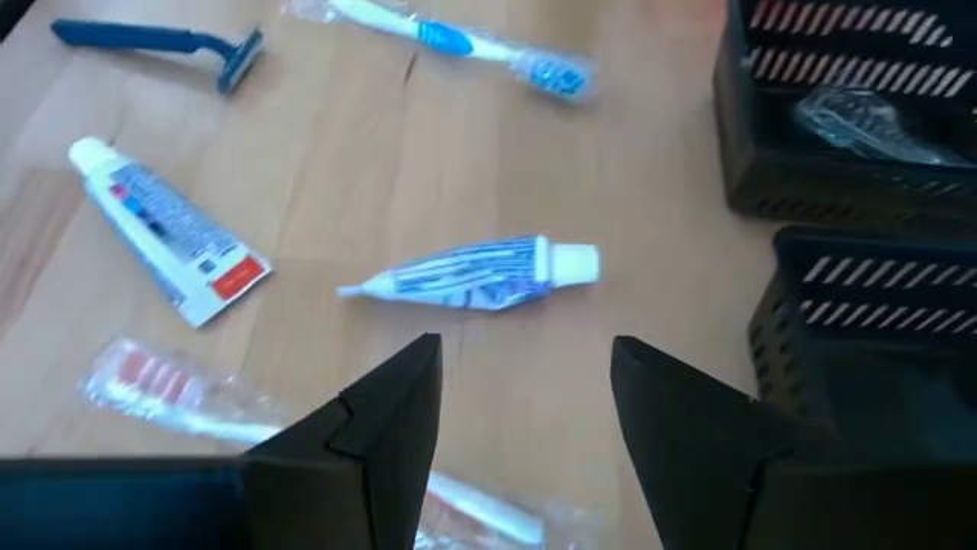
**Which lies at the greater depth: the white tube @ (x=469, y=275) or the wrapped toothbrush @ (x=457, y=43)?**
the wrapped toothbrush

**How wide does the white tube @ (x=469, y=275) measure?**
2.4 cm

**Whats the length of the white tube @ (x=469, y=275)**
9.2 cm

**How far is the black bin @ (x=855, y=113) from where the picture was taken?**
24.6 cm

